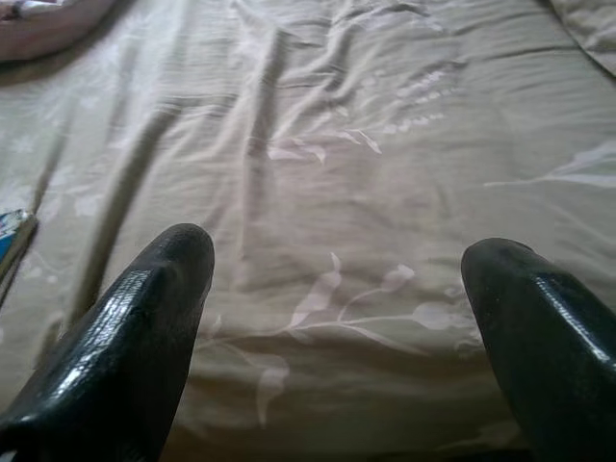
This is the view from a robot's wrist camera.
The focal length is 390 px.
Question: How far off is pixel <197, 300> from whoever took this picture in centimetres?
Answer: Approx. 9.1 cm.

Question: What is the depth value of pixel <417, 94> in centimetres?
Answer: Approx. 42.2 cm.

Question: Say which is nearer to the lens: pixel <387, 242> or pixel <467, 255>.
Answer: Pixel <467, 255>.

